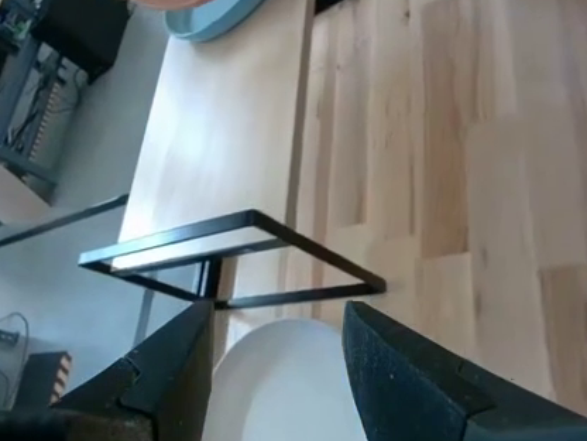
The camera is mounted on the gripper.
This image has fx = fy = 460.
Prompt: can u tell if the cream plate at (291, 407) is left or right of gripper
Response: Right, I think.

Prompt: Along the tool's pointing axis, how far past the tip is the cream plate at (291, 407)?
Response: Something like 24.0 cm.

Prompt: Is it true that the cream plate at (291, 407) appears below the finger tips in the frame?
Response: Yes.

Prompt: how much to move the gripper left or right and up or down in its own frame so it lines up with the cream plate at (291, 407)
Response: It's 3.3 cm to the right and 22.4 cm down in the gripper's frame.

